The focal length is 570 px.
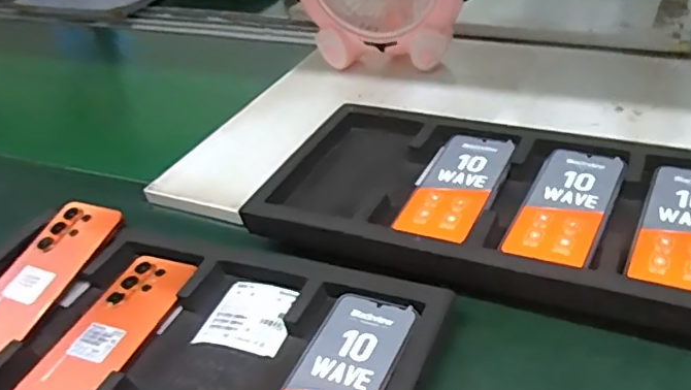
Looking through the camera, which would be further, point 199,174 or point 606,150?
point 199,174

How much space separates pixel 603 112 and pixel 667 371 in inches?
14.52

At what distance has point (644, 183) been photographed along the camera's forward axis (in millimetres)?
522

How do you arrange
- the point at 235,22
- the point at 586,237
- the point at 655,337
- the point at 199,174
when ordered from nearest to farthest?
the point at 655,337, the point at 586,237, the point at 199,174, the point at 235,22

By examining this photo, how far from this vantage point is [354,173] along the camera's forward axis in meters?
0.664

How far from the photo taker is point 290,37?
1.153m

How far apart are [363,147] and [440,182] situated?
137 mm

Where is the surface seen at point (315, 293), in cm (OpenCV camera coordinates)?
(-2.6, 9.0, 52.4)

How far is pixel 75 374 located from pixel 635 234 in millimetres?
503

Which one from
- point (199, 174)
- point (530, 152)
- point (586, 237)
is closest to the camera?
point (586, 237)

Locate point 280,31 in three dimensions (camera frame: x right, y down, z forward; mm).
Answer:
(-115, -305, 1160)

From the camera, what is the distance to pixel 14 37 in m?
1.426

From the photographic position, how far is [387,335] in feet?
1.554

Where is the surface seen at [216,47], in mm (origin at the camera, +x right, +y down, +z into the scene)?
(-247, -287, 1241)

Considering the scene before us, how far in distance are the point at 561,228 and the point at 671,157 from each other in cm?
15.9

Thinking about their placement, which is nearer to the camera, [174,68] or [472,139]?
[472,139]

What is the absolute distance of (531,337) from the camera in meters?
0.452

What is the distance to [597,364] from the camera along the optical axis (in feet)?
1.389

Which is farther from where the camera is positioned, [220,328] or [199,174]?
[199,174]

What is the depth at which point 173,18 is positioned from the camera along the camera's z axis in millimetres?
1264

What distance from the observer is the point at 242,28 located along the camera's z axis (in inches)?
47.10

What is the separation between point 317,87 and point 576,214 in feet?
1.524

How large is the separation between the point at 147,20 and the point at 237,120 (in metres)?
0.574
